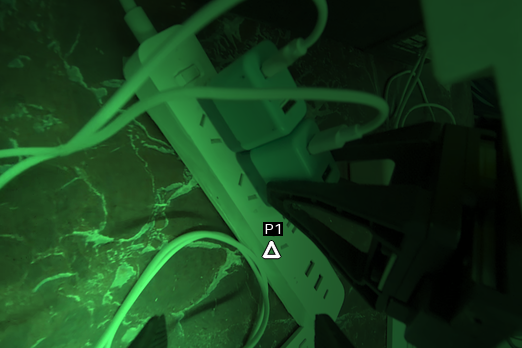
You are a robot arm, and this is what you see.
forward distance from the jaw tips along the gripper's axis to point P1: 8 centimetres
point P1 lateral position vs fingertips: 2 centimetres right
